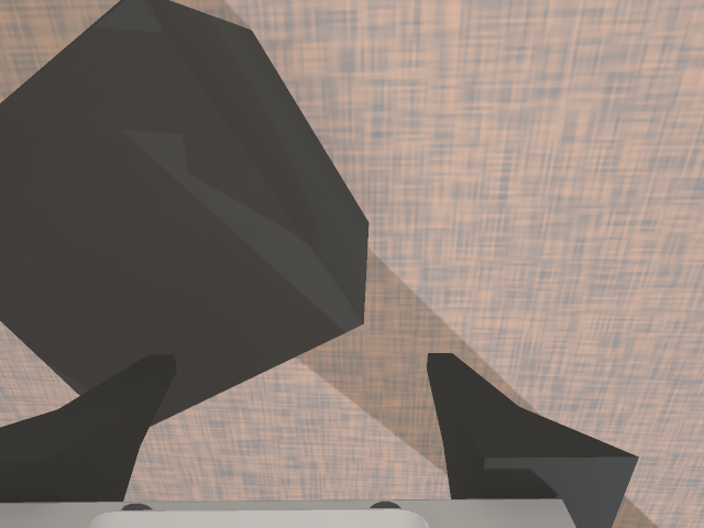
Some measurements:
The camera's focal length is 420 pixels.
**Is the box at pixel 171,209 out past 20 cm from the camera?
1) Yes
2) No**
2)

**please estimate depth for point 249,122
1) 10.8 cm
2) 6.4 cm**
1)

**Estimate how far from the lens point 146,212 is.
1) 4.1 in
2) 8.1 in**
1)

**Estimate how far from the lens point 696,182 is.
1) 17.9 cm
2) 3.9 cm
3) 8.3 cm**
1)

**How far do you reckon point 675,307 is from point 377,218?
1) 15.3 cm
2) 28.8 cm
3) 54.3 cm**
1)

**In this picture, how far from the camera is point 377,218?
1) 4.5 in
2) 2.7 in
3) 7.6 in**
3)

